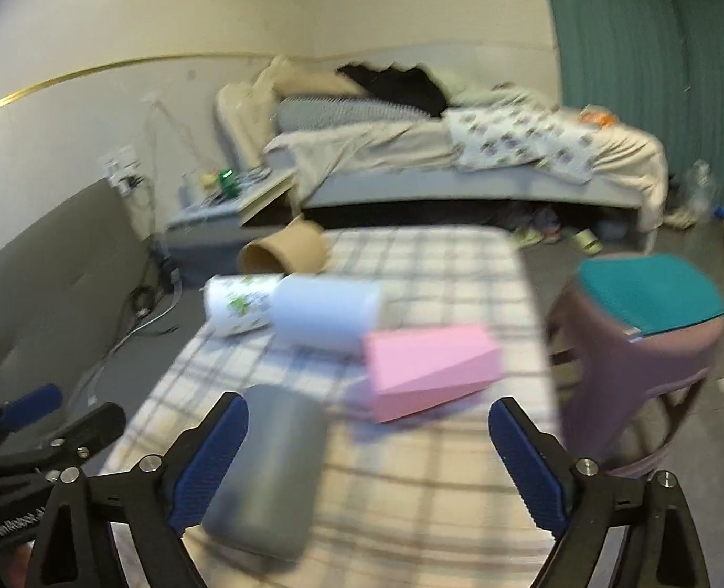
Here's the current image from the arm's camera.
> Please tell me the depth of the surface at (x=382, y=269) as seen from the camera. Report lengths in centimetres. Format: JSON
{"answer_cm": 42.7}
> Check if the stool at (x=643, y=322) is closer to camera than the grey cup at (x=268, y=472). Format: JSON
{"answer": false}
> Which of these is closer to the viewer: the surface at (x=358, y=271) or the surface at (x=530, y=106)? Format: JSON
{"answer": "surface at (x=358, y=271)"}
> Distance between the stool at (x=643, y=322) and the surface at (x=530, y=106) please
Report lengths in centimetres. Format: JSON
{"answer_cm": 144.6}
> Depth estimate for the surface at (x=596, y=285), please. Report lengths in centimetres. Format: JSON
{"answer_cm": 38.3}
> How much extra distance from the camera does the surface at (x=479, y=92) have compared with the surface at (x=228, y=435), in centimetres? Format: JSON
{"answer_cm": 135.5}
